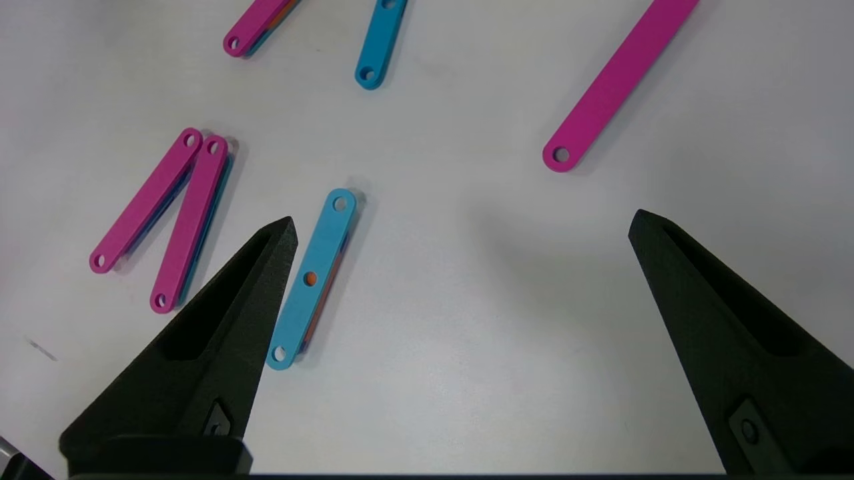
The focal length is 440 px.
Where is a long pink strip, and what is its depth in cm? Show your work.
Location: (209, 167)
Edges: (159, 313), (219, 137)
Size in the image = sqrt((219 - 159)^2 + (313 - 137)^2) = 186 px
Real size ≈ 12.8 cm
Distance from the camera = focal length * real size / size in the image = 440 * 12.8 / 186 = 30.3 cm
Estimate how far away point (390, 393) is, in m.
0.258
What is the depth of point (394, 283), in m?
0.266
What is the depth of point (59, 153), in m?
0.354
